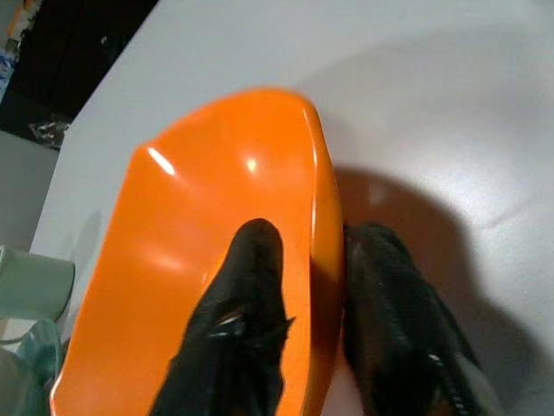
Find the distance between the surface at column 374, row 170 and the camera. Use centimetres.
about 16.6 cm

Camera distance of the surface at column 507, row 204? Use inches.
about 4.6 in

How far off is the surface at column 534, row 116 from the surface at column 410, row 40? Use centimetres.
about 7.6 cm

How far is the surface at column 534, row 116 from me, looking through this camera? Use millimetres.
about 122 mm

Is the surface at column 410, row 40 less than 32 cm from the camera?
yes

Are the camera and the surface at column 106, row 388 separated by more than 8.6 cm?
yes

